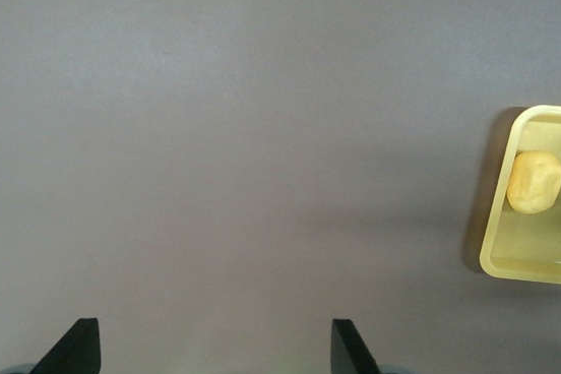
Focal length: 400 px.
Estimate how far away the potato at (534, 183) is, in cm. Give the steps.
Real size ≈ 9.2 cm
Edge pixels: (526, 214), (544, 151)
Apparent size = √((544 − 526)² + (214 − 151)²) = 66 px
Distance = focal length × real size ÷ apparent size = 400 × 9.2 ÷ 66 = 55.8 cm
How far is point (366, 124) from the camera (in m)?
0.59
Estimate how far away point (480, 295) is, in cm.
63.4
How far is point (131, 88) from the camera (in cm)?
61.3
